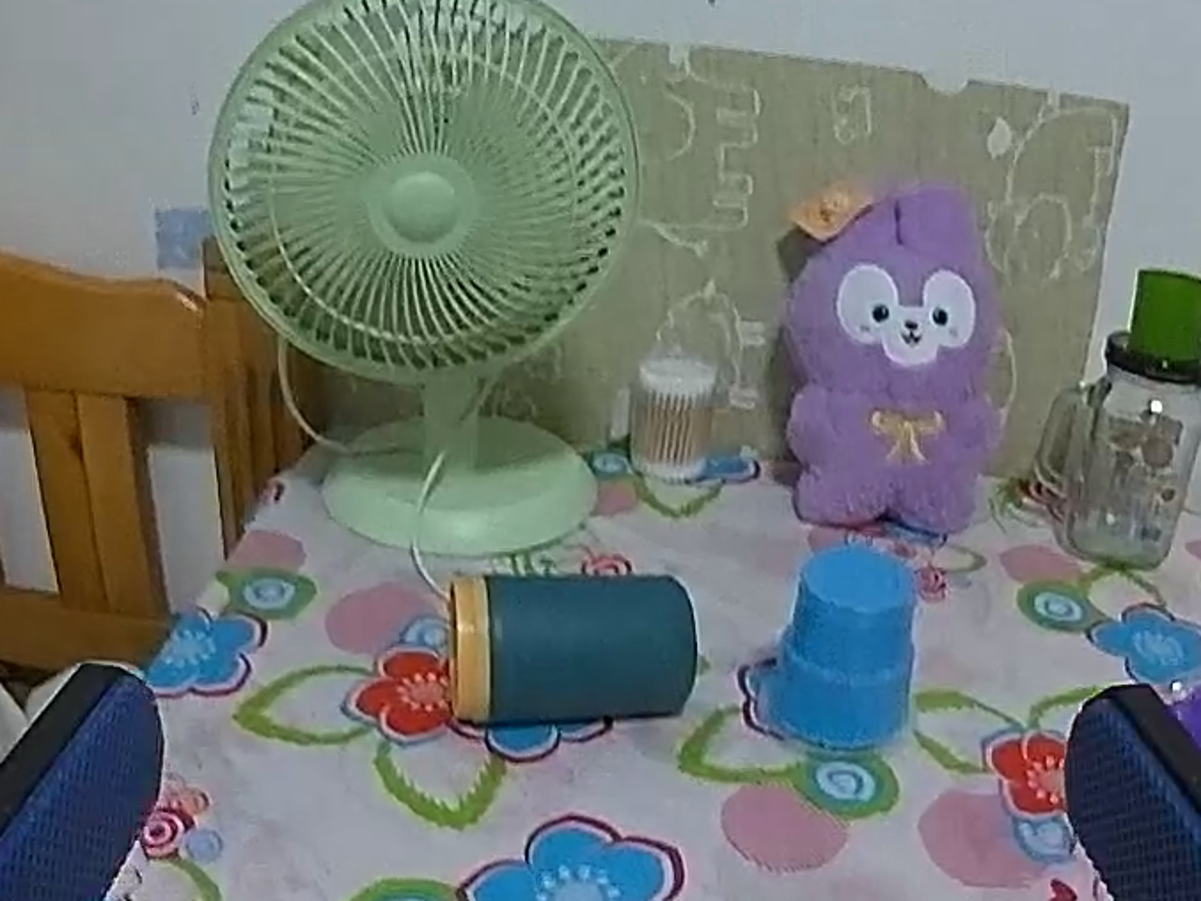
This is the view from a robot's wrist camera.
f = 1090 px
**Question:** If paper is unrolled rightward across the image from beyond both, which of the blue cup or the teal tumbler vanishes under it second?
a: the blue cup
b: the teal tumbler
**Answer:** a

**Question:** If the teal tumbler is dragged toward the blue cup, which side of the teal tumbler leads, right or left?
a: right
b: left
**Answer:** a

